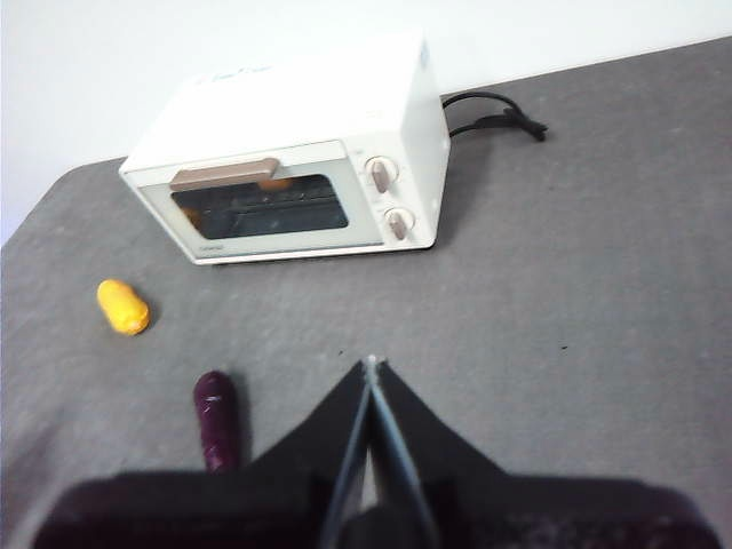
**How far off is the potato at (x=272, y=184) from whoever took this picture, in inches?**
23.7

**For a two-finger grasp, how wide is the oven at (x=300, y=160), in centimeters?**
25.2

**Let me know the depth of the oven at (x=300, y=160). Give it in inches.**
22.2

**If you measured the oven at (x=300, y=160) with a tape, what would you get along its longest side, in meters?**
0.404

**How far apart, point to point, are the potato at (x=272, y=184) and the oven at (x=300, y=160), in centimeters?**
5.8

